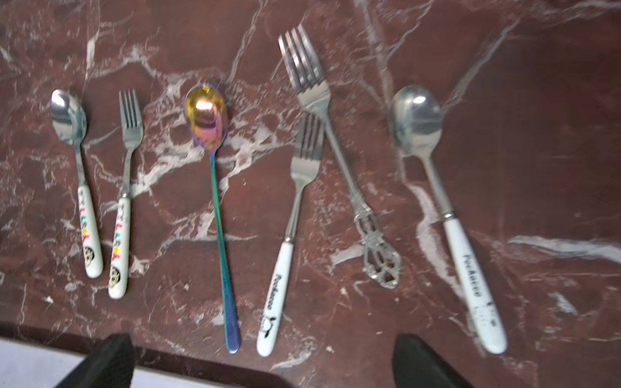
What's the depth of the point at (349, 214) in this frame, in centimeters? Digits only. 26
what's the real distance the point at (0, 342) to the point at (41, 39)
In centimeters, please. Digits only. 31
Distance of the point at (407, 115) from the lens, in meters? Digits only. 0.25
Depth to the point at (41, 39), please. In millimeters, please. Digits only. 317
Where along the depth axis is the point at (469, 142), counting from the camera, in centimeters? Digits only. 26
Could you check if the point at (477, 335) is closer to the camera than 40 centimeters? Yes.
